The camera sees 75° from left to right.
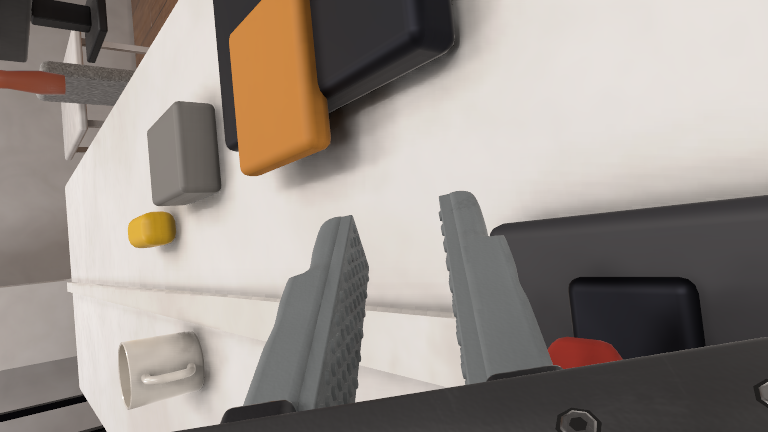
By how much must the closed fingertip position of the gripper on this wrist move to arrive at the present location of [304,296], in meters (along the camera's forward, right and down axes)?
(-0.038, -0.024, 0.013)

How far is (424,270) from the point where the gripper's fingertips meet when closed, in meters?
0.171

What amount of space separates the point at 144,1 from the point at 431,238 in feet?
16.184

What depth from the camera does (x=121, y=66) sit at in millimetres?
4661

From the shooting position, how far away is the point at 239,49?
42.2 cm

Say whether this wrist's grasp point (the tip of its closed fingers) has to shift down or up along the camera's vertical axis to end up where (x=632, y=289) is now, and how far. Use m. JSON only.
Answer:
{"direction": "down", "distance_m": 0.022}

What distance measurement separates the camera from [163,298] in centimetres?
81.1

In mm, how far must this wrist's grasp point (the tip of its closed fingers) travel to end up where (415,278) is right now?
179

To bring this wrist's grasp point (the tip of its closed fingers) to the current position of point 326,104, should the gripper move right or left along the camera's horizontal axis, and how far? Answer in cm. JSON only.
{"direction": "left", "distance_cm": 4.6}

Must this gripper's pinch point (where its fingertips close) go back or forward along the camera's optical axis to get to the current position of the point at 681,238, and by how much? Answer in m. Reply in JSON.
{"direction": "forward", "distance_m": 0.021}

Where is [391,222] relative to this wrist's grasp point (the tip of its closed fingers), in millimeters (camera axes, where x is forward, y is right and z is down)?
(192, 0, -1)

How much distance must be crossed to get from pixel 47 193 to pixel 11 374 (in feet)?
4.838

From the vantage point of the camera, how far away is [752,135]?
0.177 metres

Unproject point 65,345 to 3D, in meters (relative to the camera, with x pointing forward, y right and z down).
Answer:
(3.121, -1.992, 0.810)

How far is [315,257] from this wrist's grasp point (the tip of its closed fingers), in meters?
0.032

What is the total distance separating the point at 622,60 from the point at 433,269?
6.24 inches

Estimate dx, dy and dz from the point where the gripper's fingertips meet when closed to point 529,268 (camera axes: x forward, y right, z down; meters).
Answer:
(0.073, 0.060, 0.019)

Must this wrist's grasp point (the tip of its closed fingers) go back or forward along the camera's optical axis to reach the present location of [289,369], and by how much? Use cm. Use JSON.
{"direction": "back", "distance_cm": 5.9}

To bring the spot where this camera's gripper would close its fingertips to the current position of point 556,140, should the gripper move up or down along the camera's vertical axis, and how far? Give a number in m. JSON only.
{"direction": "up", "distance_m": 0.041}

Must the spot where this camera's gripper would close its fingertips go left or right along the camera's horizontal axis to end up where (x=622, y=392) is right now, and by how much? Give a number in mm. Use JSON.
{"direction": "right", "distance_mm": 22}
